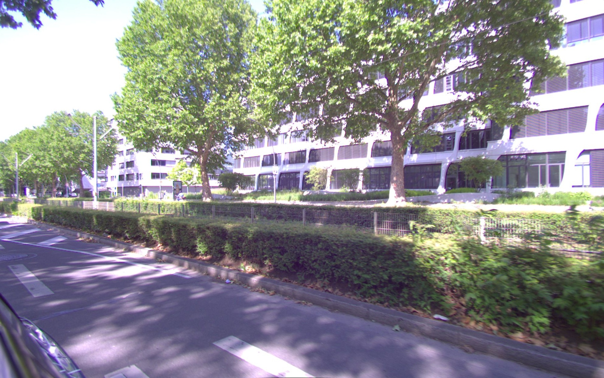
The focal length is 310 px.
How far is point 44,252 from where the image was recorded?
796 centimetres

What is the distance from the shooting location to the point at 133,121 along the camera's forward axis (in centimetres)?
3292

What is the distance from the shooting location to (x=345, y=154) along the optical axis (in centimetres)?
4780

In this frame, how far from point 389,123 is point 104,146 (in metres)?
67.9

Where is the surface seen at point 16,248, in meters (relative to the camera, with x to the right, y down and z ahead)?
(-7.74, 1.63, 8.65)

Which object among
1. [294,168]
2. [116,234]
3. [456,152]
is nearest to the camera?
[116,234]

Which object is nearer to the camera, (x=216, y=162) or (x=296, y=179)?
(x=216, y=162)

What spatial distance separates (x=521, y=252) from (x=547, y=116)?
88.7ft

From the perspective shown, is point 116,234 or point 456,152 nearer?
point 116,234

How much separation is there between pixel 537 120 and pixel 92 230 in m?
33.8

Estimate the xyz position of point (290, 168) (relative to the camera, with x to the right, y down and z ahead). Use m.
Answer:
(-1.18, -3.31, 55.01)

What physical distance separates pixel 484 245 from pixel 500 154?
25617 millimetres

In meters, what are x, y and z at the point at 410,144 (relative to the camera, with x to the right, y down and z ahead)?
(8.14, -3.05, 22.56)

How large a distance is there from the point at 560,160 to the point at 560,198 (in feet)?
29.0

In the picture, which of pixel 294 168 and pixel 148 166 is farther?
pixel 148 166

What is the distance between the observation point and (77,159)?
66877 millimetres

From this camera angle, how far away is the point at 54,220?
599 inches

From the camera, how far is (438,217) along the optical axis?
1037 centimetres

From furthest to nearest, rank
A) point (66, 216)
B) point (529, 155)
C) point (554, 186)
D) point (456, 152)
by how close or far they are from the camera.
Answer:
point (456, 152) → point (529, 155) → point (554, 186) → point (66, 216)

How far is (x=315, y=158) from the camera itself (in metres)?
51.6

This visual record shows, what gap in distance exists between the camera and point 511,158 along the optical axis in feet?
94.6

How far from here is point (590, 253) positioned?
3061 millimetres

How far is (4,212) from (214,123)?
2238 cm
